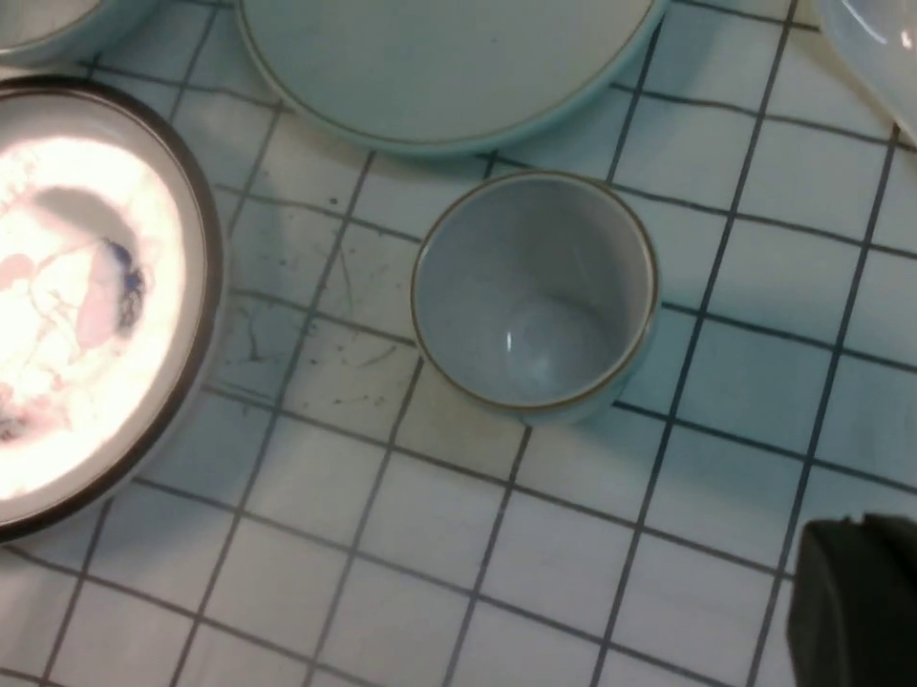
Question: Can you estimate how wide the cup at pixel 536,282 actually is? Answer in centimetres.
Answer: For the cup at pixel 536,282, the width is 7.5 cm.

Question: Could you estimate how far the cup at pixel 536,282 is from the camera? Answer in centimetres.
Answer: Seen from the camera, the cup at pixel 536,282 lies at a depth of 30.9 cm.

